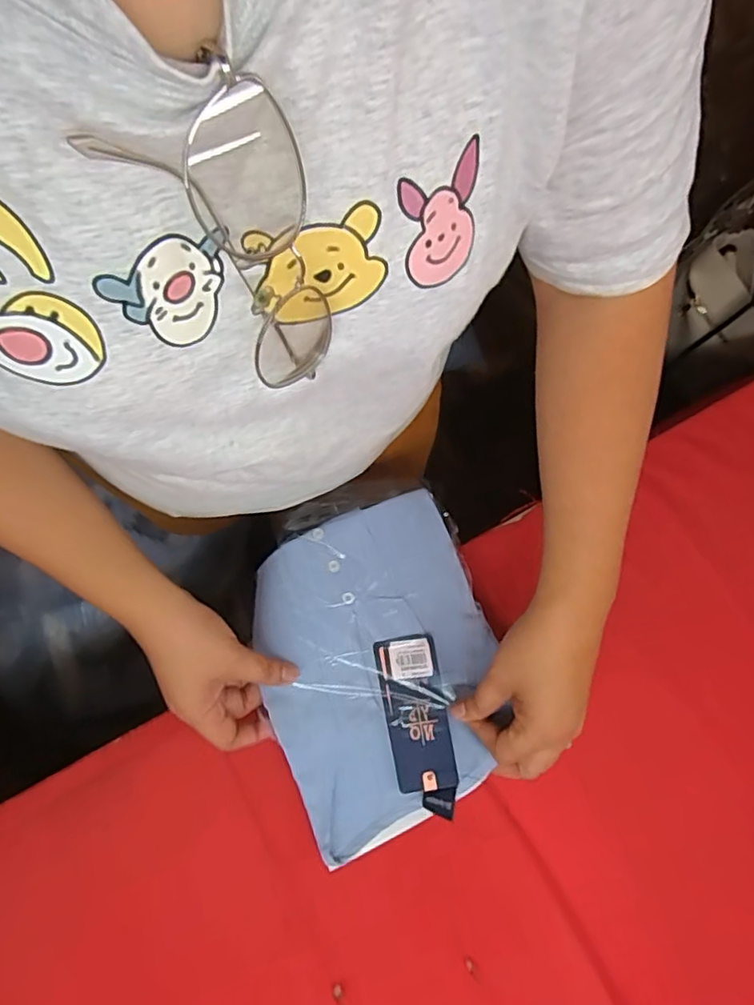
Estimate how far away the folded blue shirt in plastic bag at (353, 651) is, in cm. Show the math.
Edges: (333, 517), (445, 814)
True size ~ 27.3 cm
Size in the image = sqrt((445 - 333)**2 + (814 - 517)**2) = 317 px
Focal length ~ 570 px
Depth = focal length * true size / size in the image = 570 * 27.3 / 317 = 49.1 cm
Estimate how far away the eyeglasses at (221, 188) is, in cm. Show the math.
Edges: (82, 134), (287, 387)
True size ~ 13.4 cm
Size in the image = sqrt((287 - 82)**2 + (387 - 134)**2) = 326 px
Depth = focal length * true size / size in the image = 570 * 13.4 / 326 = 23.4 cm
